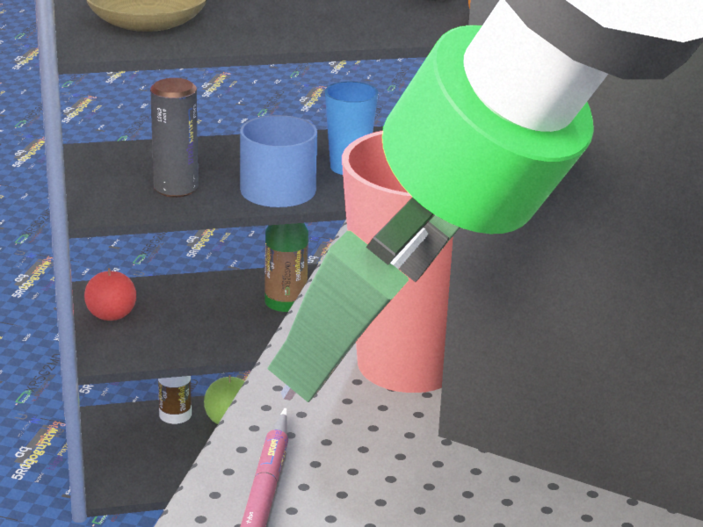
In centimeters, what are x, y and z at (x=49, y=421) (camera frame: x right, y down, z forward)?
(-41.7, 21.8, 213.2)

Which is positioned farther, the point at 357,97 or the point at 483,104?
the point at 357,97

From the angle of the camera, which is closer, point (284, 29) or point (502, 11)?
point (502, 11)

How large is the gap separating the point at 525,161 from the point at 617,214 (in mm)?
143

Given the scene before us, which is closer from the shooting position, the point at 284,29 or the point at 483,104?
the point at 483,104

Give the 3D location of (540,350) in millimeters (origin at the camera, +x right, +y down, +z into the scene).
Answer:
(83, 38, 677)

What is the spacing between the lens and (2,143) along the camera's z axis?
2907 millimetres

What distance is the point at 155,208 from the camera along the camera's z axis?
5.911 ft

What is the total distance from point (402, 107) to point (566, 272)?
16.1cm

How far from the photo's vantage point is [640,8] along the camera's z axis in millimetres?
417

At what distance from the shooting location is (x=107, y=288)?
1928 mm

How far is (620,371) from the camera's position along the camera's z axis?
26.10 inches

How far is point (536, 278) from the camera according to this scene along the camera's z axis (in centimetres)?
66.3

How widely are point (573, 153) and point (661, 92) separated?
0.11 meters

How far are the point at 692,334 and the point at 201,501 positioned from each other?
223 millimetres

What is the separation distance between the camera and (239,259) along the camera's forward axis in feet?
8.36

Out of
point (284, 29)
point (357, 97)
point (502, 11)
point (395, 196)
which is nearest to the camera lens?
point (502, 11)

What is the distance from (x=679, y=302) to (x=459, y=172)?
16.9 cm

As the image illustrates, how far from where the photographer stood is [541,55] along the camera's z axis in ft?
1.58

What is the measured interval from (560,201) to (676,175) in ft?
0.17

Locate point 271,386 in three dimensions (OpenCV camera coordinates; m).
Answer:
(-0.040, 0.060, 0.758)

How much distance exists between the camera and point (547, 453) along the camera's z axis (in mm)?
700

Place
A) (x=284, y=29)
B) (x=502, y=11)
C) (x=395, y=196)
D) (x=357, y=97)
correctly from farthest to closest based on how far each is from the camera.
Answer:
(x=357, y=97) → (x=284, y=29) → (x=395, y=196) → (x=502, y=11)
